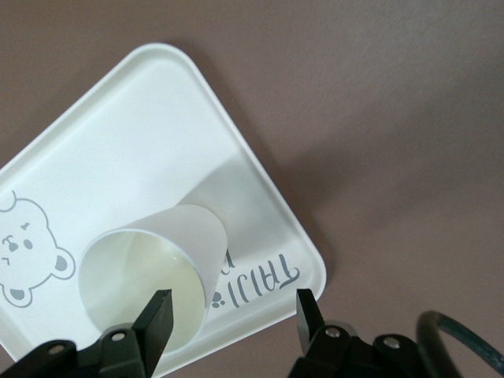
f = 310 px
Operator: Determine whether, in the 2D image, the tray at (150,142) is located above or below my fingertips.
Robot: Above
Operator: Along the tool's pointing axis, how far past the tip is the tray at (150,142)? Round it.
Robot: Approximately 8 centimetres
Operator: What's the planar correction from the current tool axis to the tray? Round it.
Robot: Left by 7 centimetres and up by 9 centimetres
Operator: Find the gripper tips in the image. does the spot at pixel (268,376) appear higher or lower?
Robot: Lower
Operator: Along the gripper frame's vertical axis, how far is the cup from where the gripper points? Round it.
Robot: Up by 4 centimetres
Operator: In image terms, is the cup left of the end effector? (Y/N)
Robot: Y
